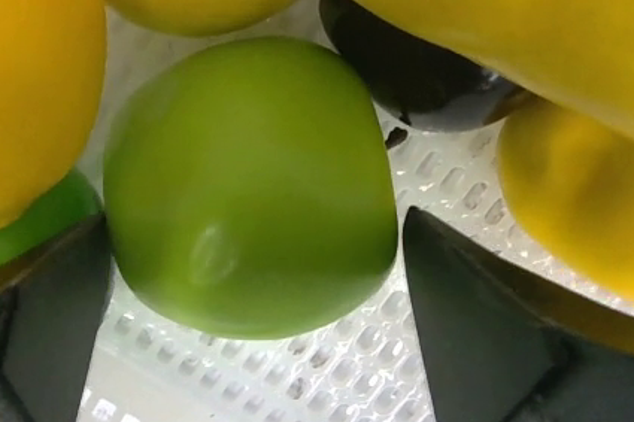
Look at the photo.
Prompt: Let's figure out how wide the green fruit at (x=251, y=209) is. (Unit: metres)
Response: Close to 0.066 m.

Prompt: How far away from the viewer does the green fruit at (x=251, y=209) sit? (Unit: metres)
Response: The camera is 0.120 m from the green fruit at (x=251, y=209).

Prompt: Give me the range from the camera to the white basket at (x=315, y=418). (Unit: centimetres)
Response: Close to 22.1 cm.

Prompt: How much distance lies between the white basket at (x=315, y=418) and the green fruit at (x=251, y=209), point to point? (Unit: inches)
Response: Straight line: 5.4 in.

